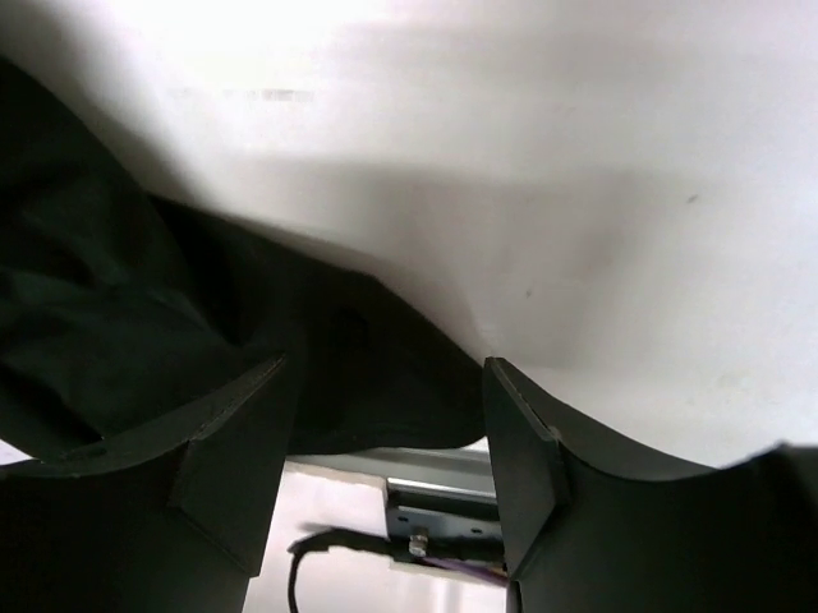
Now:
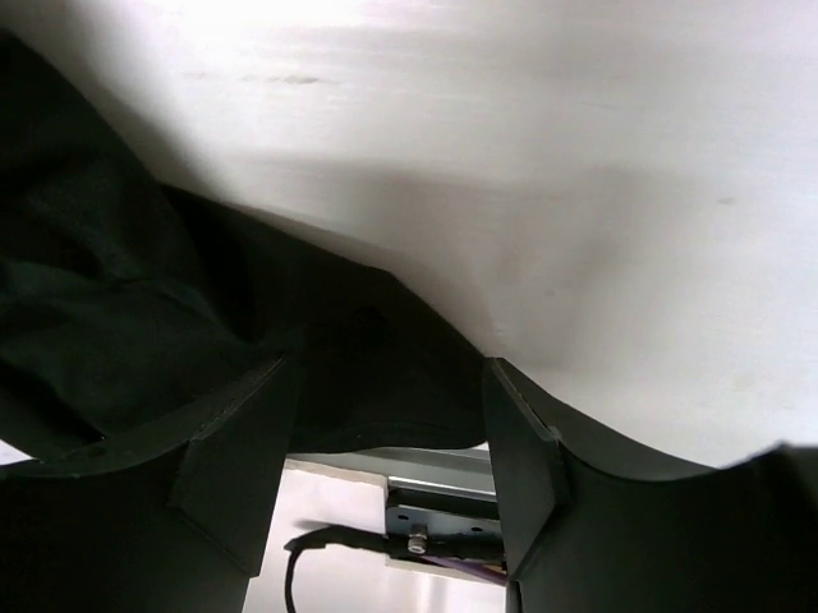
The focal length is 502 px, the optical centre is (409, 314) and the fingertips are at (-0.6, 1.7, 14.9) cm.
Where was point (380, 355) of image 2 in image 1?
[368, 356]
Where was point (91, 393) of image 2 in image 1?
[93, 397]
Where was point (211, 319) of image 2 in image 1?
[200, 324]
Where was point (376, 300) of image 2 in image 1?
[362, 303]
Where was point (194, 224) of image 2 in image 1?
[182, 233]
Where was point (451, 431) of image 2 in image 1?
[443, 431]
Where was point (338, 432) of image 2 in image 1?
[333, 434]
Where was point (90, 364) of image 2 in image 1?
[92, 370]
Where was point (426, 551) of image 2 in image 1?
[427, 552]
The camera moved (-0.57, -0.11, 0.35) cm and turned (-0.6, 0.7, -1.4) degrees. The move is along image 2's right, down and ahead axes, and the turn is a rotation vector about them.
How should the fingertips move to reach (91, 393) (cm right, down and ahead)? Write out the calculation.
In image 1: (93, 397)
Lens distortion: small
With the camera's turn undone = (93, 397) rotated by (0.6, -0.7, 1.4) degrees = (83, 384)
Shift in y = 384 - 393 = -9 px, too small to triangulate
Depth by eye ~ 19.1 cm
Right of the camera ~ -12.3 cm
Down from the camera ~ 3.1 cm
Offset = (right, down, depth) - fingertips = (-12.3, 3.1, 19.1) - (-0.6, 1.7, 14.9) = (-11.7, 1.4, 4.2) cm
Between the fingers? no
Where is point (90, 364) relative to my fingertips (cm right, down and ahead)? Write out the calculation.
In image 1: (92, 370)
Lens distortion: small
With the camera's turn undone = (92, 370) rotated by (0.6, -0.7, 1.4) degrees = (82, 357)
Shift in x = 82 - 90 = -8 px, too small to triangulate
Depth by eye ~ 18.4 cm
Right of the camera ~ -11.9 cm
Down from the camera ~ 1.9 cm
Offset = (right, down, depth) - fingertips = (-11.9, 1.9, 18.4) - (-0.6, 1.7, 14.9) = (-11.3, 0.2, 3.5) cm
Between the fingers? no
